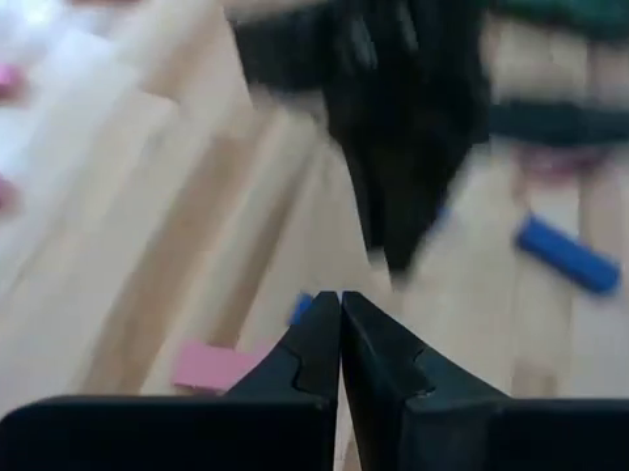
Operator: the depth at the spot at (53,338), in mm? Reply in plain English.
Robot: Maybe 267 mm.
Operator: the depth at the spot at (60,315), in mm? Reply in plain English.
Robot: Maybe 273 mm.
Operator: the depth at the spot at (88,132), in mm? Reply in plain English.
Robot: Maybe 339 mm.
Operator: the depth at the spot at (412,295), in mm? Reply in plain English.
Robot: Maybe 307 mm.
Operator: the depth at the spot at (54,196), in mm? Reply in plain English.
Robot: Maybe 311 mm.
